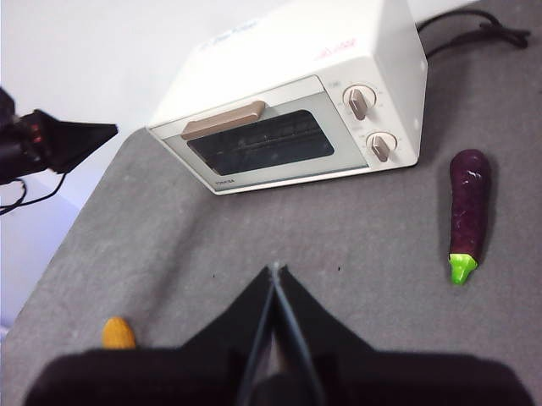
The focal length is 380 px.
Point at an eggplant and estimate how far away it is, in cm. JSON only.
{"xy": [469, 165], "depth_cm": 43.5}
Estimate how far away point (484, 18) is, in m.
0.62
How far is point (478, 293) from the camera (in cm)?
39.0
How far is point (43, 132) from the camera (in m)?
0.44
